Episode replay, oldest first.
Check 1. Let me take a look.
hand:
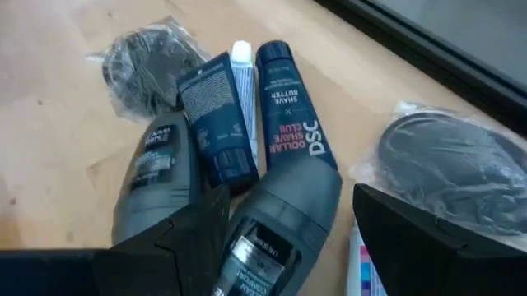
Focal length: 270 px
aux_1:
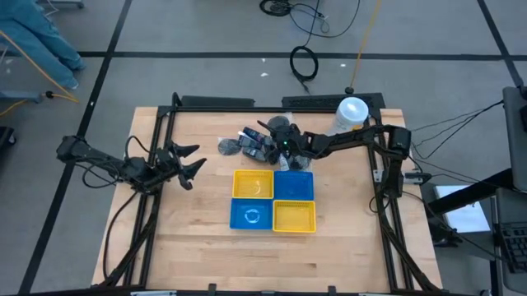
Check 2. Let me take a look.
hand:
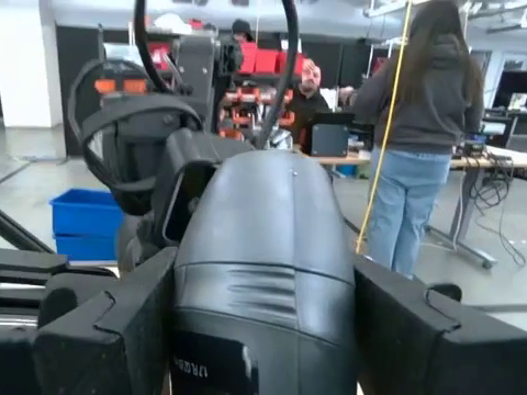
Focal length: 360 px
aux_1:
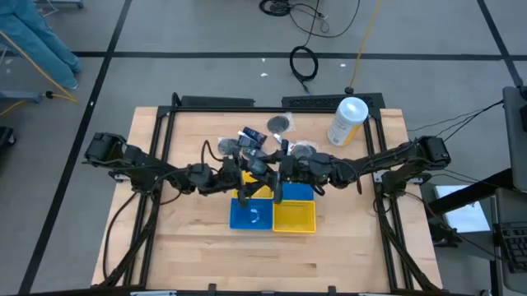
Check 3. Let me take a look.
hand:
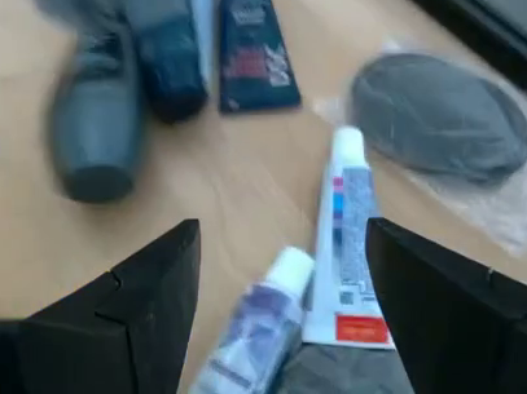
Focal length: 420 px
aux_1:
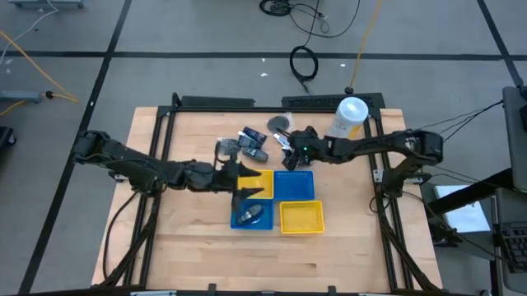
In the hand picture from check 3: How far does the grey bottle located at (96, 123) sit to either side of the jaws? 7.1 cm to the left
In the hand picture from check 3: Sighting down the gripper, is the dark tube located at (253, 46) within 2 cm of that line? Nope
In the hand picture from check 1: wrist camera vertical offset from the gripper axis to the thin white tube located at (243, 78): 3.6 cm up
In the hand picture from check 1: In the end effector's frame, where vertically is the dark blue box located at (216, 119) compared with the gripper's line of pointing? 1.6 cm up
